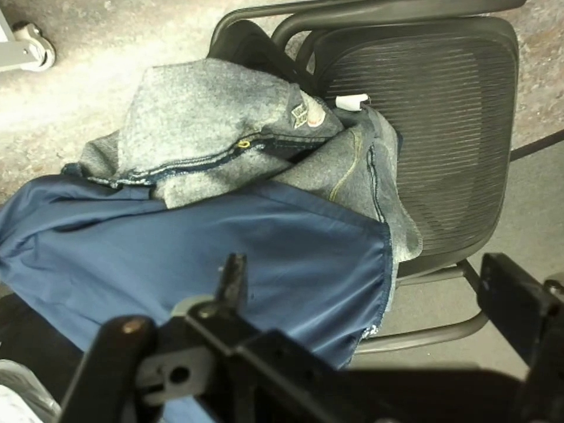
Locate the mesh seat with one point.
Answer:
(452, 147)

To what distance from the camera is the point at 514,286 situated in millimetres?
136

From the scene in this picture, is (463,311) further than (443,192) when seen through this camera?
Yes

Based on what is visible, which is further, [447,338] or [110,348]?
[447,338]

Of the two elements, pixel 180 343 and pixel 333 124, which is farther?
pixel 333 124

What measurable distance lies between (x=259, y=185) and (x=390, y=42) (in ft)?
1.95

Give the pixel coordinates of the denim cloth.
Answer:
(205, 111)

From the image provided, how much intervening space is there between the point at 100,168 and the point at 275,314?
0.650 ft

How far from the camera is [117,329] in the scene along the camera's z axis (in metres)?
0.10

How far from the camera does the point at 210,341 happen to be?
10.4 centimetres

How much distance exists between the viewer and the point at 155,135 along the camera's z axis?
29.9 cm

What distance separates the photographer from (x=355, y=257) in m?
0.46

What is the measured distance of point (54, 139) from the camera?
1181mm

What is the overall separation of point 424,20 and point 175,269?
0.47 metres

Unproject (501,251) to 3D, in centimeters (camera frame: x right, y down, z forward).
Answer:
(76.6, 14.1, 151.3)

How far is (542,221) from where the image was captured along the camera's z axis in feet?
4.87

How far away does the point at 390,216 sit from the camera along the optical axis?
0.57 m

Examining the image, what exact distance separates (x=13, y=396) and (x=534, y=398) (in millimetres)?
1145

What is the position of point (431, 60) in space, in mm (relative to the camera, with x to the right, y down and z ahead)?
(282, -284, 817)
